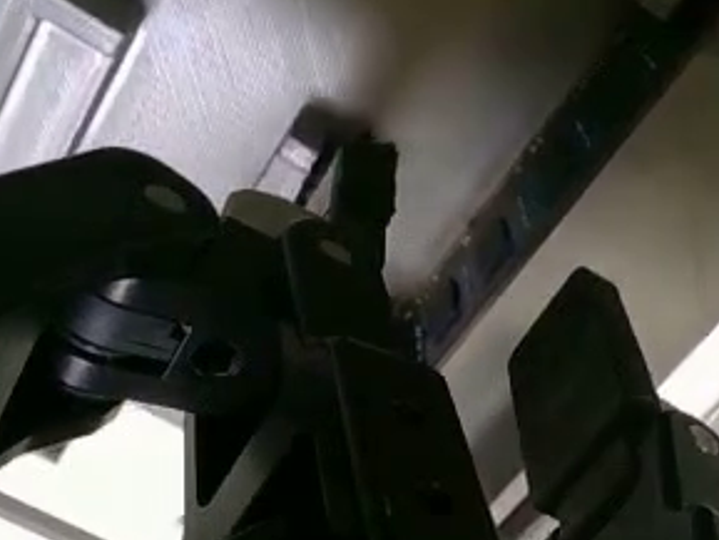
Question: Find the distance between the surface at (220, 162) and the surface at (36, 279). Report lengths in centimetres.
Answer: Best guess: 8.8cm.

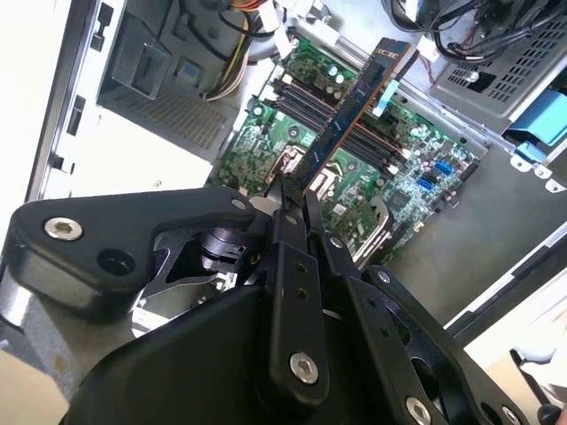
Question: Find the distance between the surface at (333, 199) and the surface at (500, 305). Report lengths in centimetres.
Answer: Best guess: 19.6cm.

